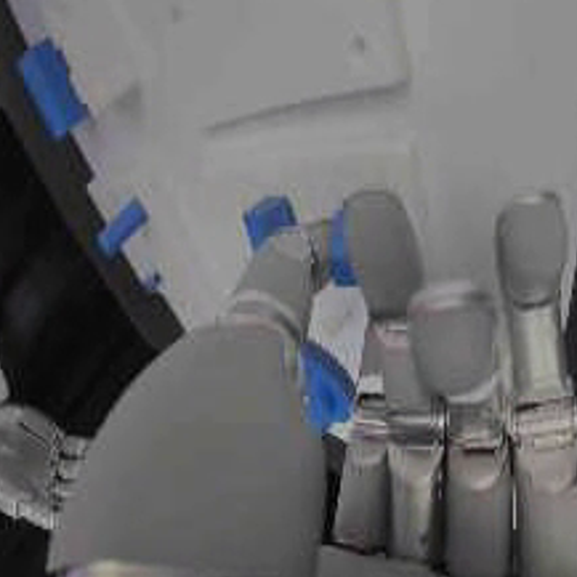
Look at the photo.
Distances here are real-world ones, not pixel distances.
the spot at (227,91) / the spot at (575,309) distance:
14.8 cm
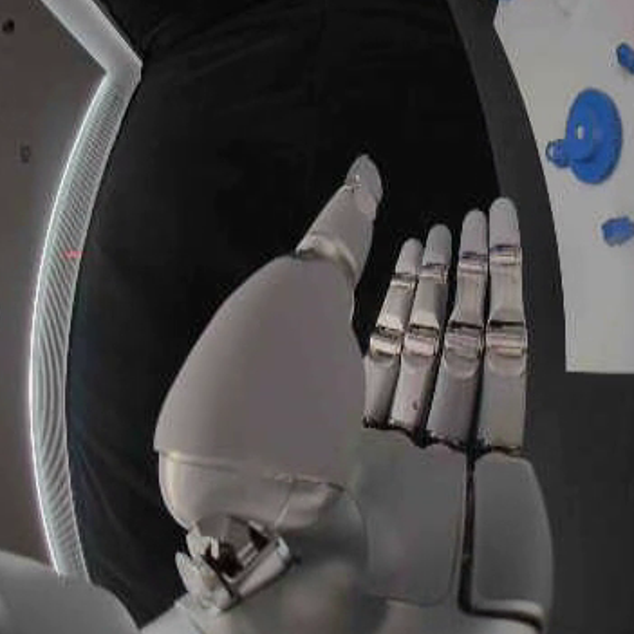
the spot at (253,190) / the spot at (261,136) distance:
17.6 cm
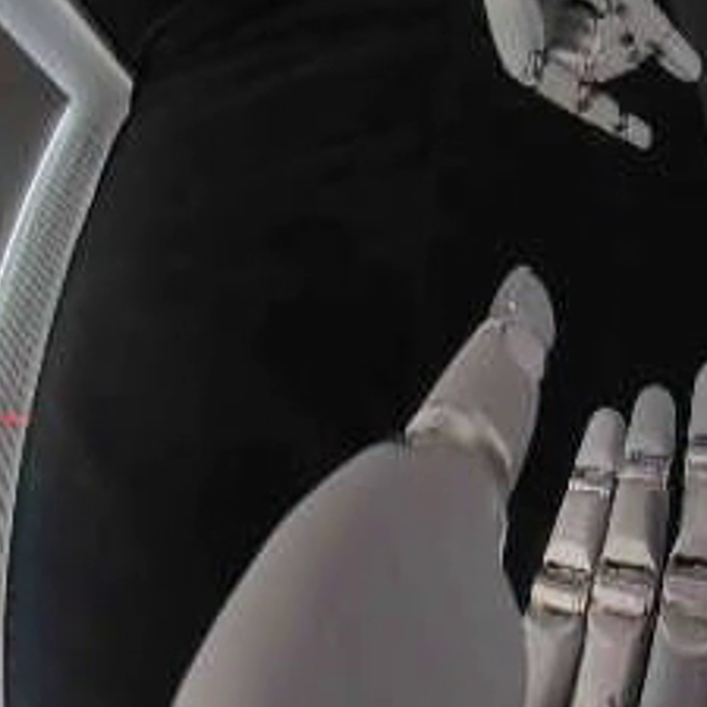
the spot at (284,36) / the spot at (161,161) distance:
46.4 cm
